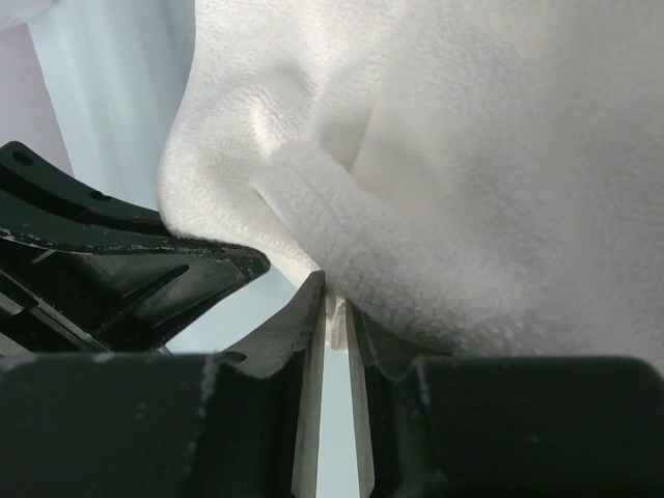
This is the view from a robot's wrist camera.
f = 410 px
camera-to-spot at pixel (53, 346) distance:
17 centimeters
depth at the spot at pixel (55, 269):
17 centimeters
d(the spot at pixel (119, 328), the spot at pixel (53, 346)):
3 centimeters
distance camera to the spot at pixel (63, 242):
16 centimeters
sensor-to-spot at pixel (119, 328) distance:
18 centimeters
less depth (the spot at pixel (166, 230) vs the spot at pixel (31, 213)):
the spot at pixel (31, 213)
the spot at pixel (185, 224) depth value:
18 centimeters
